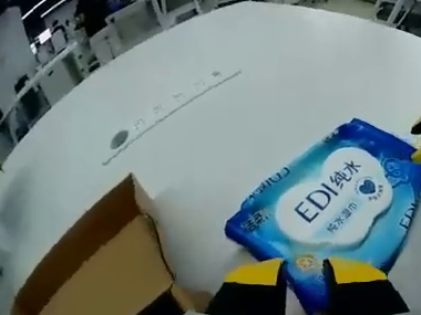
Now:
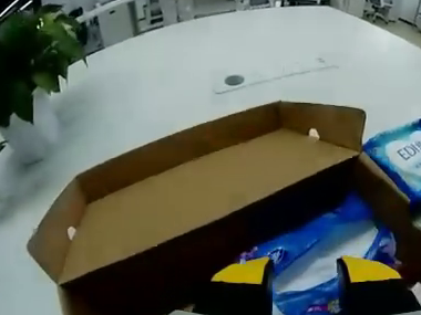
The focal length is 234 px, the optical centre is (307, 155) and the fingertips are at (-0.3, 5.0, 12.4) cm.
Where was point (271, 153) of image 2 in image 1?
[125, 259]
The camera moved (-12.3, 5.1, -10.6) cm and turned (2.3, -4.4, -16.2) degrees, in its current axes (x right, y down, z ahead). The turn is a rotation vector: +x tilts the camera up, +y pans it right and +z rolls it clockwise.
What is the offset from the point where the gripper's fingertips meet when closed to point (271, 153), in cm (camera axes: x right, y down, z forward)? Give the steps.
In image 1: (125, 259)
Lens distortion: too large to triangulate
Estimated depth ≈ 23.8 cm
Right of the camera = (x - centre x) · depth / focal length = (271 - 307) · 23.8 / 234 = -3.7 cm
Down from the camera = (y - centre y) · depth / focal length = (153 - 155) · 23.8 / 234 = -0.2 cm
Offset = (right, down, depth) - fingertips = (-3.7, -0.2, 23.8) - (-0.3, 5.0, 12.4) = (-3.4, -5.2, 11.4) cm
If I closed now, would that point be between the fingertips? no
